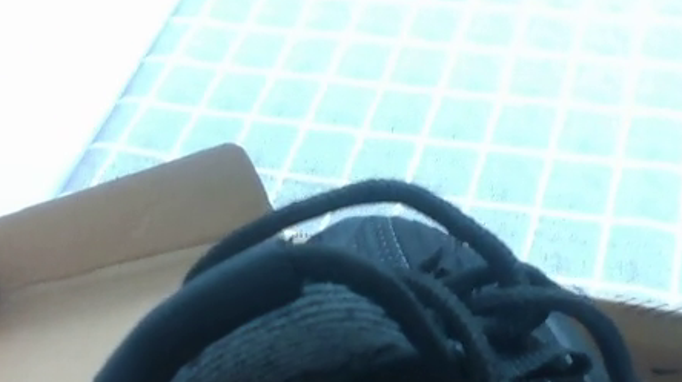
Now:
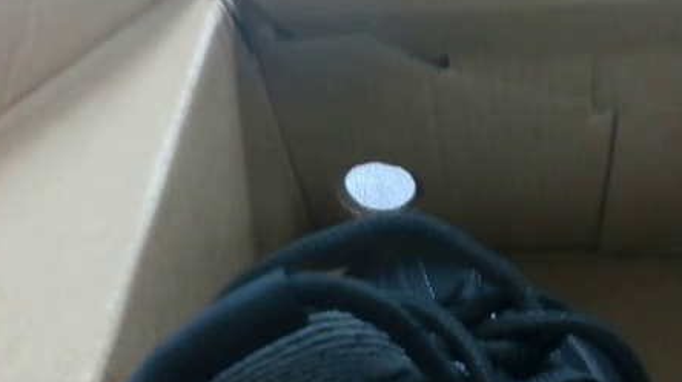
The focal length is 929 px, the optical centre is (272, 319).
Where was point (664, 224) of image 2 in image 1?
out of view
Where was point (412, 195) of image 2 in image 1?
out of view
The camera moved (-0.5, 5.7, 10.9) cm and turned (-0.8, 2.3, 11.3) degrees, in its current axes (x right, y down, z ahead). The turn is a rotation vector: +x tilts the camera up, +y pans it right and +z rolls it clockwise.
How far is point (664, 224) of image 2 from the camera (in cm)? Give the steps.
Same point in image 1: out of view, so can't triangulate
Depth by eye ~ 30.9 cm
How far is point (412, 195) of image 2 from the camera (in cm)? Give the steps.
Same point in image 1: out of view, so can't triangulate
Depth by eye ~ 31.7 cm
